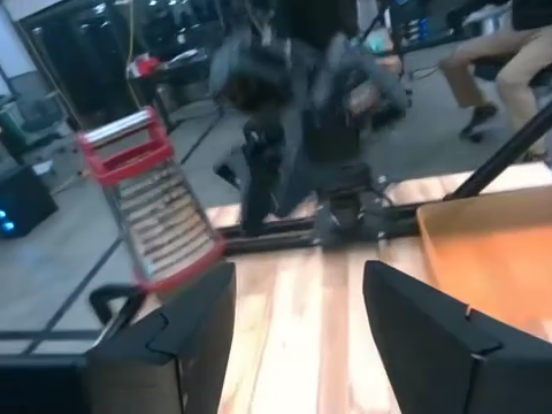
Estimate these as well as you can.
1. Estimate the depth separation of the spot at (47, 243) relative to the spot at (475, 225). [meters] No need to be exact. Number only.
2.53
2. Camera-to-spot at (427, 188) range in meters? No need to be exact. Number only.
0.73
3. How far apart, point to point, are the spot at (437, 274) and the spot at (2, 144) in meters? No need to be exact. Number only.
4.07
4. Give the range difference of the spot at (334, 377) relative to the spot at (170, 338). [meters] No need to be exact. Number only.
0.39
5. How far into the scene is the spot at (437, 274), counting from the camera in meters? No need to be exact. Number only.
0.53
